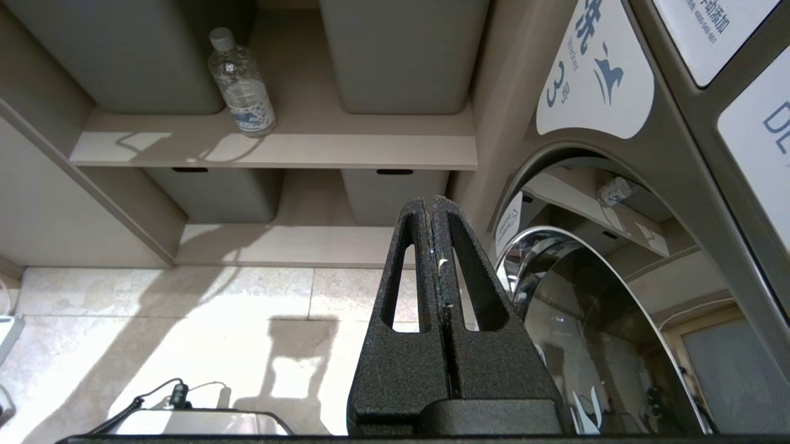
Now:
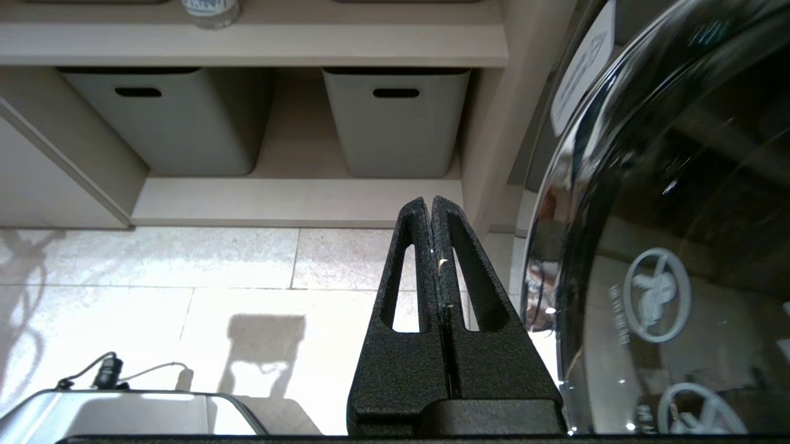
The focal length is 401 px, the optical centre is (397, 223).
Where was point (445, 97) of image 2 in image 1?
[433, 174]
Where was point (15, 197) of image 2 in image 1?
[85, 247]
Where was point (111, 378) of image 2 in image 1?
[181, 399]
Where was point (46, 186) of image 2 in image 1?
[112, 240]
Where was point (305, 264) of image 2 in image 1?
[319, 299]
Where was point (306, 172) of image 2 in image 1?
[319, 220]
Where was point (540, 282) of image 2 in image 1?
hidden
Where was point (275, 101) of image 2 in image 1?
hidden
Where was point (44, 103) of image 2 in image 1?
[119, 181]
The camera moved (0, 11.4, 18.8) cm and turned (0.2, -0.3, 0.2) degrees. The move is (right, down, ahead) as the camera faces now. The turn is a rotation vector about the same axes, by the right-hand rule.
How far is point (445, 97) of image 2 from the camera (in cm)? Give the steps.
Match in image 1: (433, 174)
Lens distortion: small
Without the rotation = (433, 174) rotated by (-0.2, 0.3, -0.2) degrees = (435, 175)
Shift in y = 175 - 97 = 78 px
Pixels from centre = 175 - 223 = -48 px
Depth = (focal length * move down - pixels from centre * move ahead) / shift = (401 * 11.4 - (-48) * 18.8) / 78 = (4571.4 - (-902.4)) / 78 = 5473.8 / 78 = 70.2 cm
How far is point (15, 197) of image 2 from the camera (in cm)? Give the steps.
Match in image 1: (85, 247)
Lens distortion: too large to triangulate
Estimated depth ~ 77.5 cm
